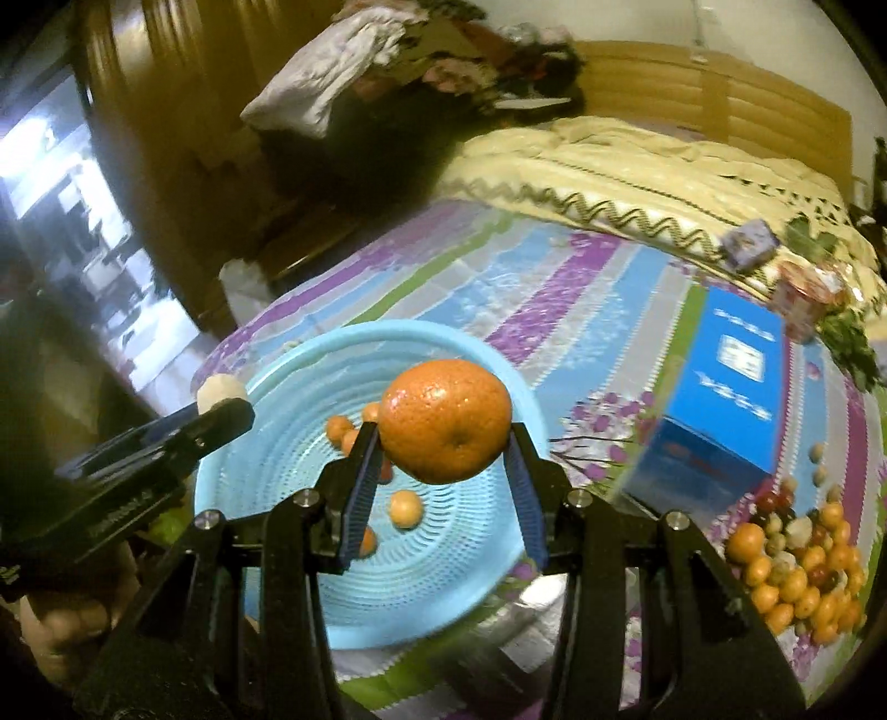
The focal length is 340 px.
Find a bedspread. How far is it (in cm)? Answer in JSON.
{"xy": [596, 316], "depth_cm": 49.0}
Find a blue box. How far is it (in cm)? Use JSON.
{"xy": [713, 448], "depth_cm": 13.8}
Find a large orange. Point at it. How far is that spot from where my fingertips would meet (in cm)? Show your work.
Where the fingertips would meet: pixel (440, 446), depth ≈ 12.9 cm
Large orange: pixel (444, 414), depth ≈ 10.4 cm
Forward = object depth - fingertip depth = 10.4 - 12.9 = -2.5 cm
Right of the fingertips ≈ 0.1 cm
Down from the fingertips ≈ -1.8 cm
Total distance = √(forward² + right² + down²) = √((-2.5)² + 0.1² + (-1.8)²) = 3.1 cm
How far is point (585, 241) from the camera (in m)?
0.644
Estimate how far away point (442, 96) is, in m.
1.060
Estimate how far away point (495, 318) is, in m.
0.530
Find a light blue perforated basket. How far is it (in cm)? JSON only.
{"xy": [426, 576], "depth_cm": 27.8}
